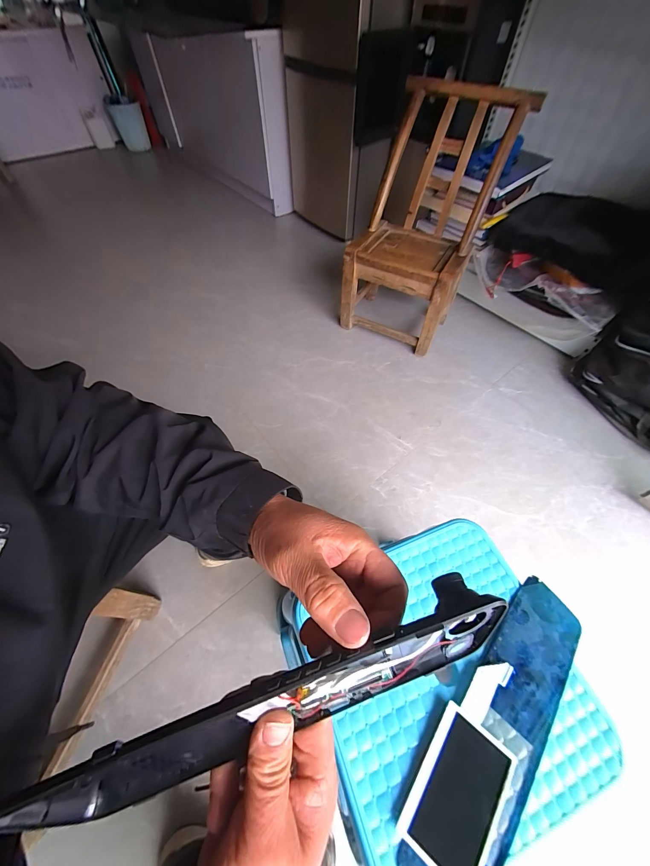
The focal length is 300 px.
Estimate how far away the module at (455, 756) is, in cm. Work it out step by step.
Opposite edges: (506, 663), (434, 865)
Actual size ≈ 20.2 cm
Apparent size = √((506 − 434)² + (865 − 663)²) = 214 px
Depth = focal length × actual size ÷ apparent size = 300 × 20.2 ÷ 214 = 28.3 cm
